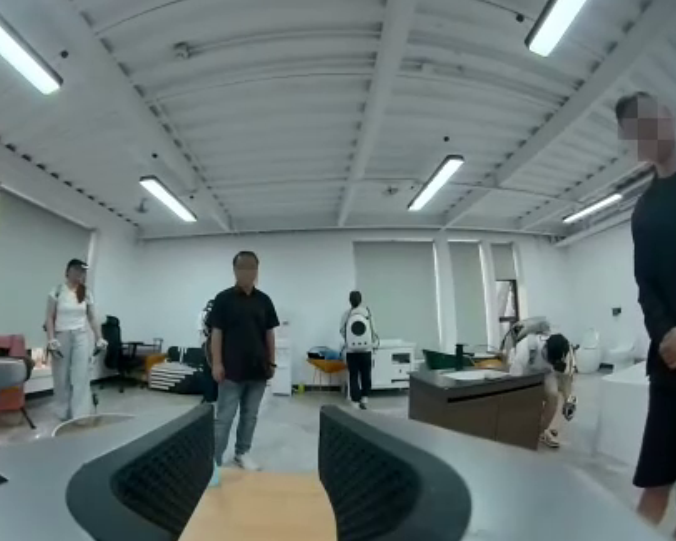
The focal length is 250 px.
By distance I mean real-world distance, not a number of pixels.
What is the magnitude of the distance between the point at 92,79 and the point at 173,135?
0.884 m

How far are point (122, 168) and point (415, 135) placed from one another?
3192mm

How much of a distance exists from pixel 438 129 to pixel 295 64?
58.20 inches

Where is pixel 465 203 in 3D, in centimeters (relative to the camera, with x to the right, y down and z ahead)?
(192.7, -98.4, 373.7)

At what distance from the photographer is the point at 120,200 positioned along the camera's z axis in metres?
2.667

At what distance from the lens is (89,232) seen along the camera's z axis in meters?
2.578

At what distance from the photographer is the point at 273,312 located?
1814 millimetres

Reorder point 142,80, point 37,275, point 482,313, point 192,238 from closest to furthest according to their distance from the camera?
point 142,80 → point 37,275 → point 192,238 → point 482,313

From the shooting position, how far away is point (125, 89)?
1.174 m

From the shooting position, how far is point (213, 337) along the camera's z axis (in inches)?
58.98

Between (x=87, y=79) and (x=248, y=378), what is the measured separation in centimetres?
254.3

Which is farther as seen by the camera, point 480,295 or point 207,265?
point 480,295

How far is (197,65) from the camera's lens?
4.268 feet

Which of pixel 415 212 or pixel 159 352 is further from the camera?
pixel 415 212

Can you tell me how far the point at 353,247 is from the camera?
433.3cm

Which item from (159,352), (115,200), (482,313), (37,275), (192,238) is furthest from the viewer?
(482,313)

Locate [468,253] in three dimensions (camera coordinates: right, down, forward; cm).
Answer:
(244.1, -31.8, 468.8)

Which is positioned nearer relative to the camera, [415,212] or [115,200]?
[115,200]

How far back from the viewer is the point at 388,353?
11.527 ft

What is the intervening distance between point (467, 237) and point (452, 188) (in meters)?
1.547

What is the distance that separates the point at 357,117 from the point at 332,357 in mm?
2968

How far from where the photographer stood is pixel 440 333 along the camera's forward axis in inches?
168.57

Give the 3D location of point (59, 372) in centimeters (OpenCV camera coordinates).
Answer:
(-237.6, 90.3, 122.5)
